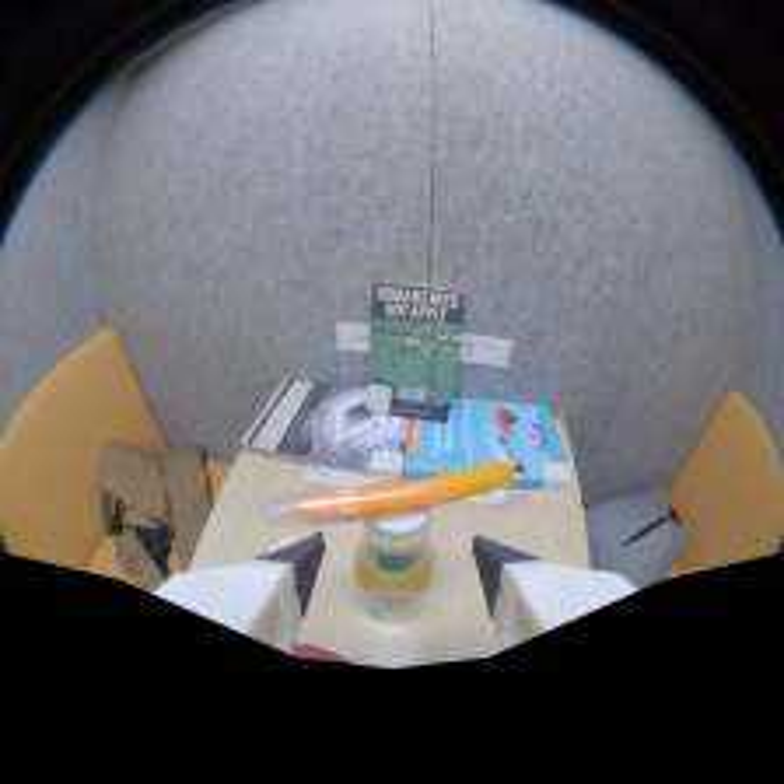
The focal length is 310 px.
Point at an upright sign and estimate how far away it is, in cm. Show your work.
Position in the image: (418, 348)
Opposite edges: (411, 414), (419, 288)
Size in pixels = √((419 - 411)² + (414 - 288)²) = 126 px
Real size ≈ 20.2 cm
Depth = focal length × real size / size in pixels = 310 × 20.2 / 126 = 49.7 cm
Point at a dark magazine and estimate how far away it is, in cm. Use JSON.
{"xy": [323, 421], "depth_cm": 49.6}
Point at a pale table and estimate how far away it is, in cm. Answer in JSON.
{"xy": [547, 516], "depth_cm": 37.0}
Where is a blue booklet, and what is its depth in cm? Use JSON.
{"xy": [498, 439], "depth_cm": 46.5}
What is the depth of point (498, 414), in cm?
51.6
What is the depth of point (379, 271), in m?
0.449
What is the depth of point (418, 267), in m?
0.438
